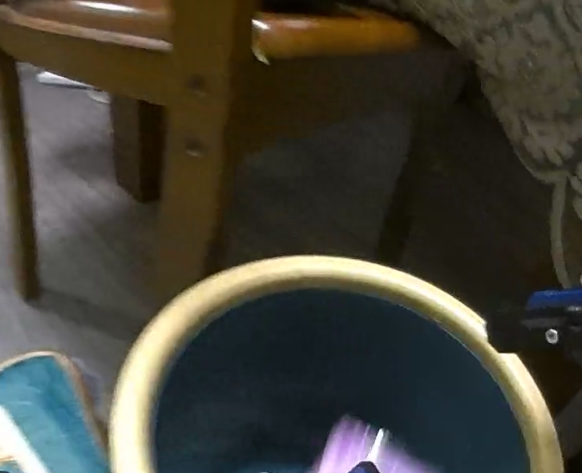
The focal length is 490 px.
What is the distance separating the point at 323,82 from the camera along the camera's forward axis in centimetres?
31.8

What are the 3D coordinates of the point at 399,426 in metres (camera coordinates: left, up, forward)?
(-0.094, -0.150, 0.379)

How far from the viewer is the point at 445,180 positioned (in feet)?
3.652

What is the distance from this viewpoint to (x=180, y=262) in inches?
13.42

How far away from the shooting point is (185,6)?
24.0 centimetres

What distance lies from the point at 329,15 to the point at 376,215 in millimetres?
638

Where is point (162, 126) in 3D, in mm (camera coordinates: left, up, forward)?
(200, 184, 771)

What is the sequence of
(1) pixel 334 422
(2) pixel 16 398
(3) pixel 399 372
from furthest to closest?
(1) pixel 334 422 → (3) pixel 399 372 → (2) pixel 16 398

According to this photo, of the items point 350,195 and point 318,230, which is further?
point 350,195

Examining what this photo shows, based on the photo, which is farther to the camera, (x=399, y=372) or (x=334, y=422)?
(x=334, y=422)

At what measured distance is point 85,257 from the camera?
27.34 inches

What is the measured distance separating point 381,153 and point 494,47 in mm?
829

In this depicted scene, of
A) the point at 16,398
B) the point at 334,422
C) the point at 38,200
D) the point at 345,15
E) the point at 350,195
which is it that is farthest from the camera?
the point at 350,195

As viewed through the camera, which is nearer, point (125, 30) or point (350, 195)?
point (125, 30)

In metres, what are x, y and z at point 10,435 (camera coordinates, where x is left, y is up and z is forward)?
(0.149, -0.103, 0.216)

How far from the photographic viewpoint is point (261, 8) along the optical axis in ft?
0.966

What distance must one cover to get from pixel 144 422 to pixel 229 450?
0.652 feet

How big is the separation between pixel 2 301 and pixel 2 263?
86 mm

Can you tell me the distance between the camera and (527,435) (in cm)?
26.5

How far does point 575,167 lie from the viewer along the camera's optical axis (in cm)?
32.2

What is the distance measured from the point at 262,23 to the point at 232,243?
527 millimetres

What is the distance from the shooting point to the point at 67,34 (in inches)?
12.10

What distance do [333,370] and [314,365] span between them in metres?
0.017
